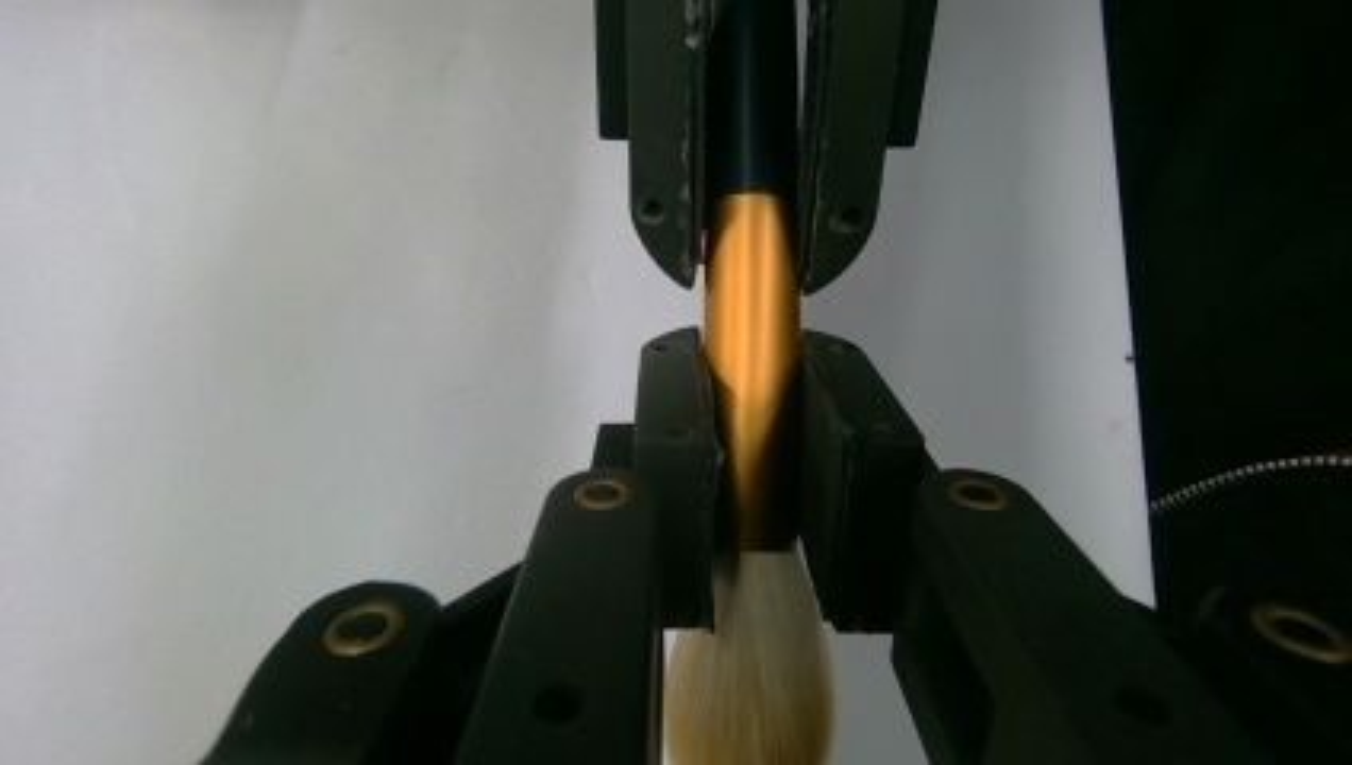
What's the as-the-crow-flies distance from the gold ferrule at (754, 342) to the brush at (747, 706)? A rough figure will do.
approximately 4 cm

